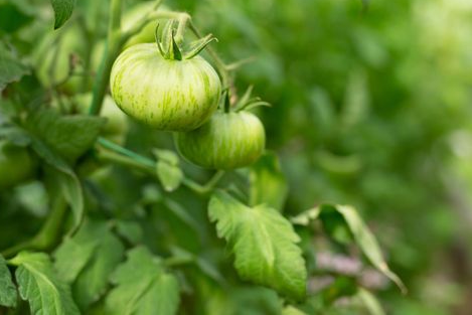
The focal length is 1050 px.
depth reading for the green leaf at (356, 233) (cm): 64.4
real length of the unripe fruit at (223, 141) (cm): 4.9
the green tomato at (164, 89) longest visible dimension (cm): 5.7
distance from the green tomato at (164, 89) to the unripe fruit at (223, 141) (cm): 6.9
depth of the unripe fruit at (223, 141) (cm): 58.5
